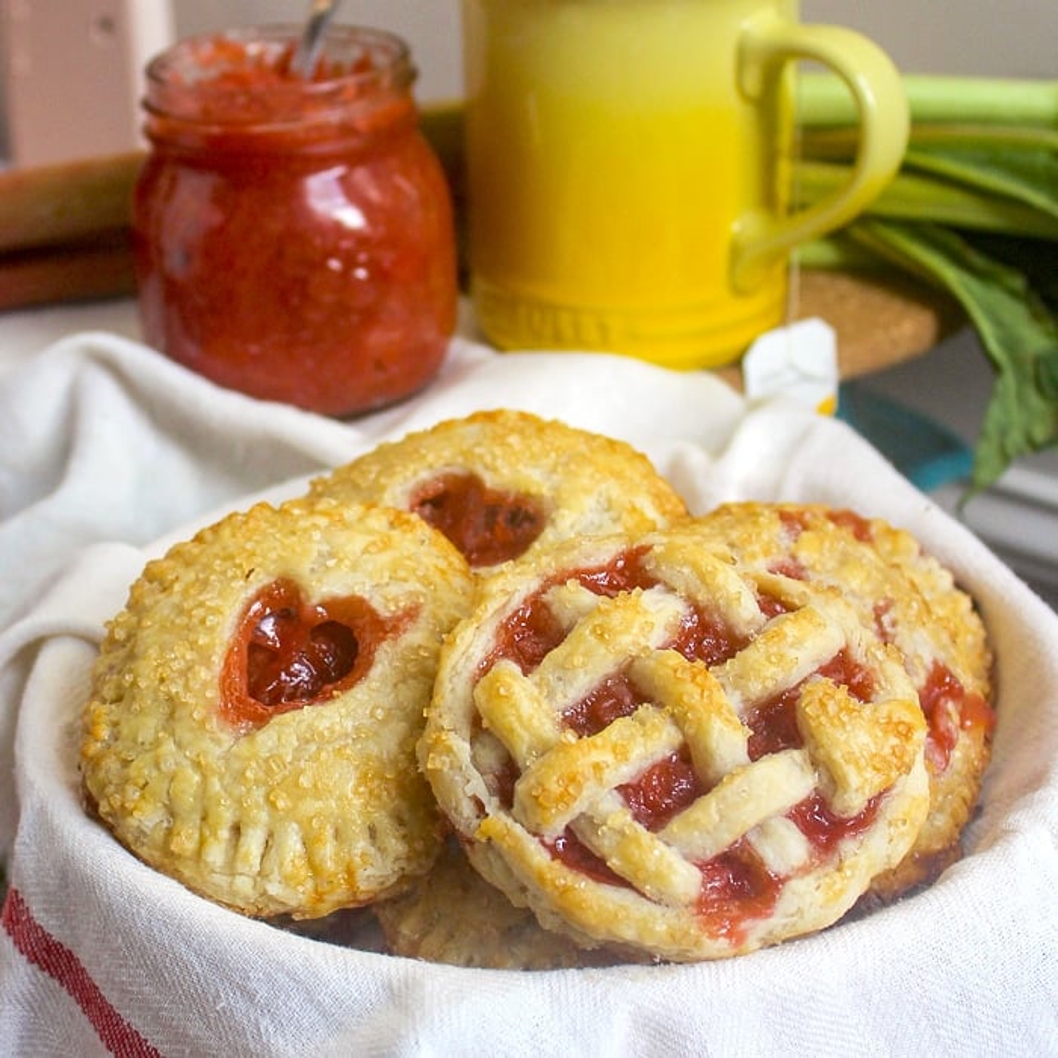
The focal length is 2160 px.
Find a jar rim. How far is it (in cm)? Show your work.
Pixel: (277, 89)
Opposite edges: (147, 83), (410, 62)
Span in the image = √((410 − 147)² + (83 − 62)²) = 264 px
Physical span ≈ 6.5 cm
Depth = focal length × physical span ÷ span in the image = 2160 × 6.5 ÷ 264 = 53.2 cm
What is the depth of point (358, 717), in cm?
38.7
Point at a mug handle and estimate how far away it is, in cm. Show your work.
Pixel: (871, 150)
Opposite edges: (753, 286), (844, 29)
Span in the image = √((844 − 753)² + (286 − 29)²) = 273 px
Physical span ≈ 6.5 cm
Depth = focal length × physical span ÷ span in the image = 2160 × 6.5 ÷ 273 = 51.4 cm
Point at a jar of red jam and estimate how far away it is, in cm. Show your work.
Pixel: (293, 219)
Opposite edges: (239, 32), (351, 413)
Span in the image = √((351 − 239)² + (413 − 32)²) = 397 px
Physical span ≈ 9.6 cm
Depth = focal length × physical span ÷ span in the image = 2160 × 9.6 ÷ 397 = 52.2 cm
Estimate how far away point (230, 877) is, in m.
0.378
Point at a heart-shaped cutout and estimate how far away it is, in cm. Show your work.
Pixel: (298, 652)
Opposite edges: (221, 691), (407, 612)
Span in the image = √((407 − 221)² + (691 − 612)²) = 202 px
Physical span ≈ 3.8 cm
Depth = focal length × physical span ÷ span in the image = 2160 × 3.8 ÷ 202 = 40.6 cm
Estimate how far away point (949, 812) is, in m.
0.399
